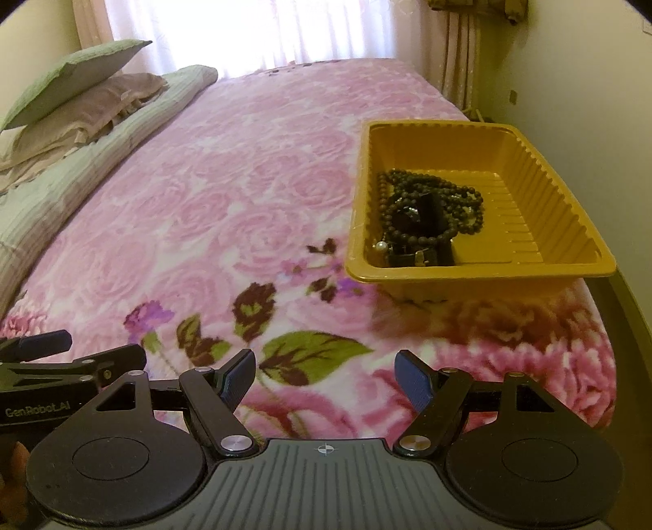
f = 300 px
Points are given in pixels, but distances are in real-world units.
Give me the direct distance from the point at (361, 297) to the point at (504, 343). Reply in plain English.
Looks like 121 millimetres.
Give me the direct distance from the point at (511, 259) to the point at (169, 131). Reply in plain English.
Looks like 875 millimetres.
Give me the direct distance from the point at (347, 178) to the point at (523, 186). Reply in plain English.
Looks like 219 millimetres.
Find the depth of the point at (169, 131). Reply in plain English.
Depth: 711 millimetres.
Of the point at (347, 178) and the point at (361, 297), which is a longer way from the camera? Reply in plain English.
The point at (347, 178) is deeper.
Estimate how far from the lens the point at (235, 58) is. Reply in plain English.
It's roughly 1460 millimetres from the lens.
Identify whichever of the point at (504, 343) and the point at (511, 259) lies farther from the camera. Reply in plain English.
That's the point at (511, 259).
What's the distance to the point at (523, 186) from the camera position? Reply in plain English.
That's 278 millimetres.
